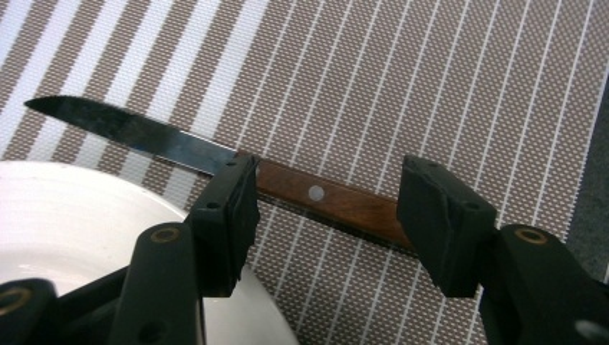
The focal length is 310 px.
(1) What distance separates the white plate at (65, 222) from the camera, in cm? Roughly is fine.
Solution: 11 centimetres
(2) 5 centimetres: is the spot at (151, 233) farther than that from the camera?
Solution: yes
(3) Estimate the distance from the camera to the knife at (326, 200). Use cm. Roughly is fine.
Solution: 12 centimetres
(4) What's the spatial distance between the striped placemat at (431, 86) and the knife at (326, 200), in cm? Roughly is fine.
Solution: 7 centimetres
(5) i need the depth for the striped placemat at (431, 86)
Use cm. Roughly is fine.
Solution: 14 centimetres
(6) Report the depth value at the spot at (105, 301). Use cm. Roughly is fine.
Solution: 6 centimetres
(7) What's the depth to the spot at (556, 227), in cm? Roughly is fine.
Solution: 13 centimetres
